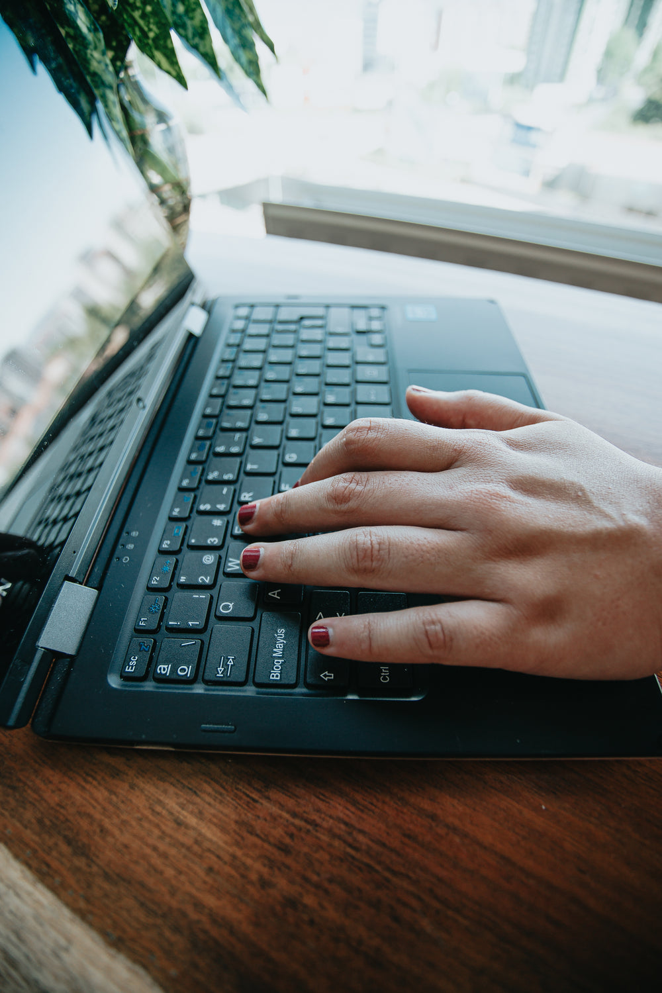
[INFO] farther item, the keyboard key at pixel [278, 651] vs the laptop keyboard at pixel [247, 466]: laptop keyboard
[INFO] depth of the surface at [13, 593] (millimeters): 214
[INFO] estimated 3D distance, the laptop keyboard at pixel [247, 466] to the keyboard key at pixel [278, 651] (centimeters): 9.9
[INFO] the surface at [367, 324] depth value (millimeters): 365
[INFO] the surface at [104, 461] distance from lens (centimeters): 26.4
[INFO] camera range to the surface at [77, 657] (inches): 8.4
